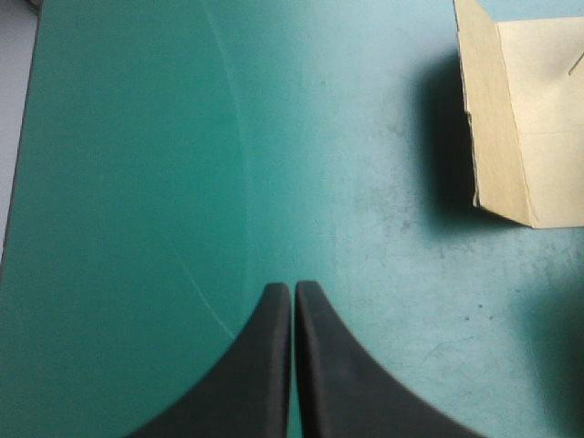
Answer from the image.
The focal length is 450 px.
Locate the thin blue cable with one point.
This photo doesn't show any thin blue cable.
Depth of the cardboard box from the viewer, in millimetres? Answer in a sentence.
The cardboard box is at a depth of 361 mm.
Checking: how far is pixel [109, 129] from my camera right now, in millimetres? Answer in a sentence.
The distance between the camera and pixel [109, 129] comes out to 386 mm.
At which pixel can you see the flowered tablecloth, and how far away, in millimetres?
I can't spot any flowered tablecloth.
